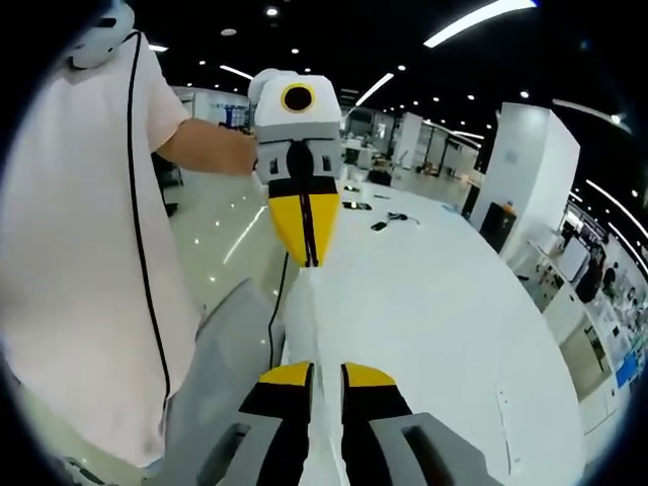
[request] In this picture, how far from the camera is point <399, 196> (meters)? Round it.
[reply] 1.53 meters
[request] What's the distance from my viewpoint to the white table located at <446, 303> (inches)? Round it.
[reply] 25 inches
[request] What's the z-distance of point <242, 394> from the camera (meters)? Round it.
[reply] 0.30 meters
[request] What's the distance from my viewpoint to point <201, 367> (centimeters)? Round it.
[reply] 25 centimeters
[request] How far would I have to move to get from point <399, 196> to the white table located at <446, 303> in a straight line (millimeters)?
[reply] 1109 millimeters
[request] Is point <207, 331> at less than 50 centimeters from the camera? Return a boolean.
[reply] true
